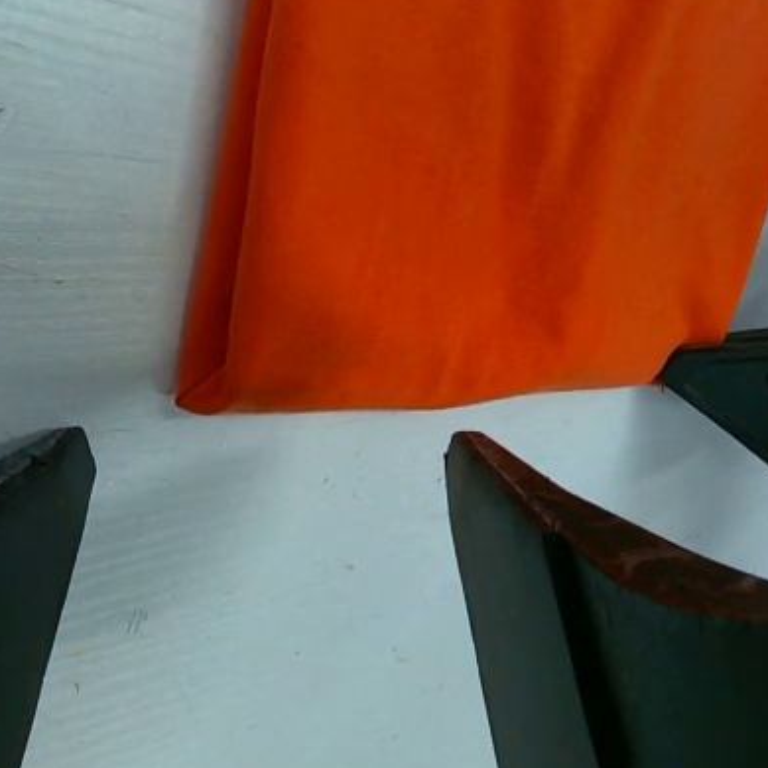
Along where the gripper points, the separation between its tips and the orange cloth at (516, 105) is 3.1 inches.
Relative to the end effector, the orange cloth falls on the right.
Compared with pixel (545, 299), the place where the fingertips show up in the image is lower.
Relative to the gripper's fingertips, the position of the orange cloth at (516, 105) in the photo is higher.
